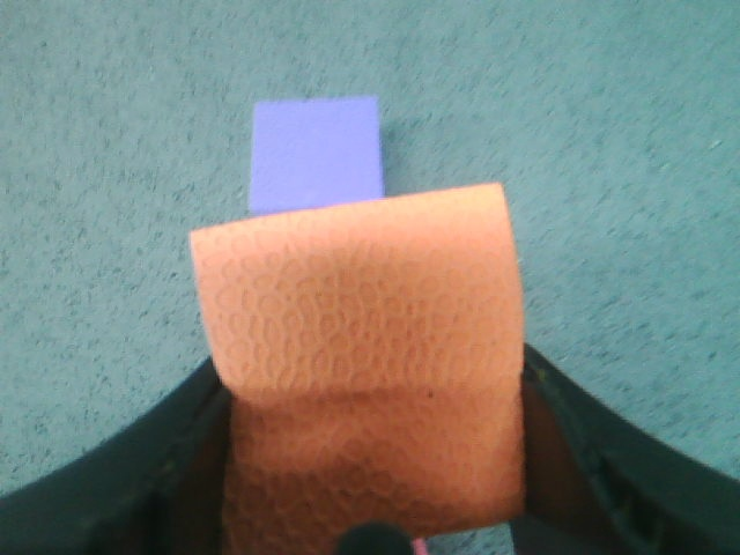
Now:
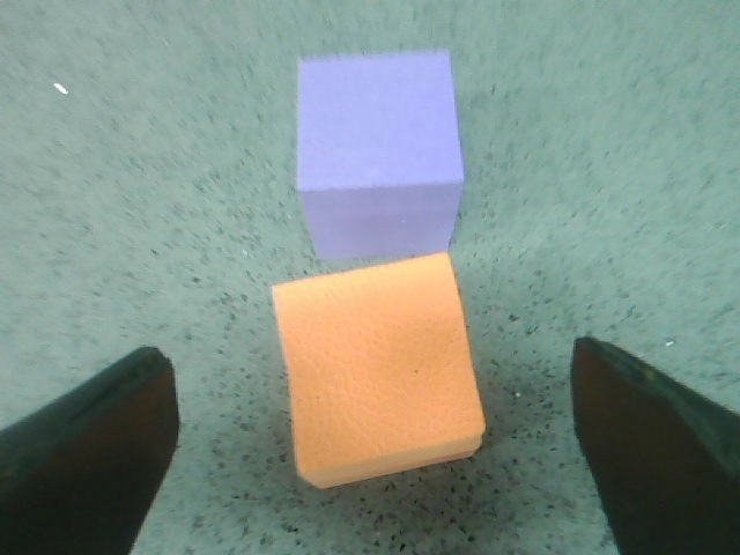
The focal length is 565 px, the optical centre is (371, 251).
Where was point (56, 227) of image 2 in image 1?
[57, 231]
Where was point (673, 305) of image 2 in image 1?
[565, 298]
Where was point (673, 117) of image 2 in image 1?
[579, 140]
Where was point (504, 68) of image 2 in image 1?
[440, 98]
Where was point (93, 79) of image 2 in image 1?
[89, 104]
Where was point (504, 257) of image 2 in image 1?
hidden
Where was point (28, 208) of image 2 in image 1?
[33, 215]
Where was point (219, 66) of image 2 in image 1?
[197, 94]
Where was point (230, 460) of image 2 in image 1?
hidden
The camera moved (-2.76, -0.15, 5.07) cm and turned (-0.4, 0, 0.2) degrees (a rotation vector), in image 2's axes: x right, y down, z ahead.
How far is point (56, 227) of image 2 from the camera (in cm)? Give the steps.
Same point in image 1: (57, 231)
Lens distortion: small
Without the rotation = (57, 231) rotated by (0.4, 0, -0.2) degrees = (57, 228)
Parallax in x = 57 − 56 = 1 px, too small to triangulate
Estimated depth ≈ 26.9 cm
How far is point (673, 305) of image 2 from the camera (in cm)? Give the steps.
Same point in image 1: (565, 298)
Lens distortion: small
Without the rotation = (565, 298) rotated by (0.4, 0, -0.2) degrees = (565, 293)
Parallax in x = 565 − 673 = -108 px
Pixels from centre = 565 − 371 = 194 px
Depth = (focal length × move right − pixels from centre × move ahead) / parallax = (565 × (-2.76) − 194 × 5.07) / (-108) = (-1559.4 − 983.58) / (-108) = -2542.98 / (-108) = 23.5 cm
